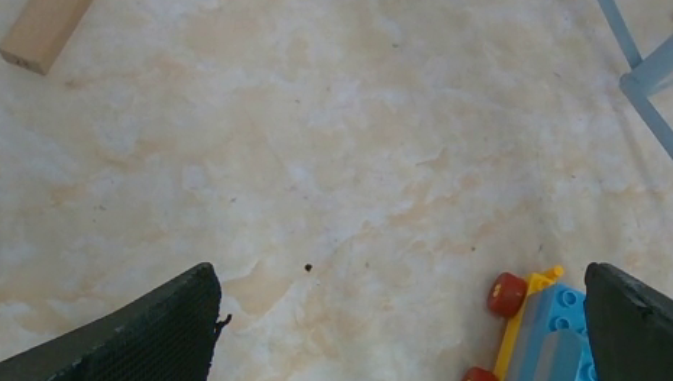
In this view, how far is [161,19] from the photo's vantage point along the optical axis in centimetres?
42.8

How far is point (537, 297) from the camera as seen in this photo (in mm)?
352

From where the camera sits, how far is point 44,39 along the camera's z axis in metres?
0.40

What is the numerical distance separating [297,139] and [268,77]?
0.05 metres

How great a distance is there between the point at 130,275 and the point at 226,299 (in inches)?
2.15

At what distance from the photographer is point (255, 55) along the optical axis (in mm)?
430

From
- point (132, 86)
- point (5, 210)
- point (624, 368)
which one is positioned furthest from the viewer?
point (132, 86)

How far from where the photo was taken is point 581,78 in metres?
0.47

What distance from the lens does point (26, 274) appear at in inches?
14.14

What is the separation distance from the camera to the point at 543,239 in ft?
1.38

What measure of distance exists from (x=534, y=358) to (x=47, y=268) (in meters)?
0.27

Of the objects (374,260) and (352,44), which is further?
(352,44)

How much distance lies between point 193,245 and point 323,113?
0.398ft

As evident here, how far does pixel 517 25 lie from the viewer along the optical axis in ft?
1.57

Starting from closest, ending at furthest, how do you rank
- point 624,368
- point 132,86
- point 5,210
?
point 624,368 < point 5,210 < point 132,86

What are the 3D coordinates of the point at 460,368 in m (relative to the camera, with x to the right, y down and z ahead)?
(0.077, 0.110, 0.379)

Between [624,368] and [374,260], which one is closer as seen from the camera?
[624,368]

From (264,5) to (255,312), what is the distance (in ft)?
0.70

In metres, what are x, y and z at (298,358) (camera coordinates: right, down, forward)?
(-0.021, 0.097, 0.366)

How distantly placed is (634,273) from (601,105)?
13.3cm

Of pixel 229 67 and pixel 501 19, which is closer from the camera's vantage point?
pixel 229 67

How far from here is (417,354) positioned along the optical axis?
1.239 ft

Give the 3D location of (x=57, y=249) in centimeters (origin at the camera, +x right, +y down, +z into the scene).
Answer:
(-15.5, 3.3, 36.6)
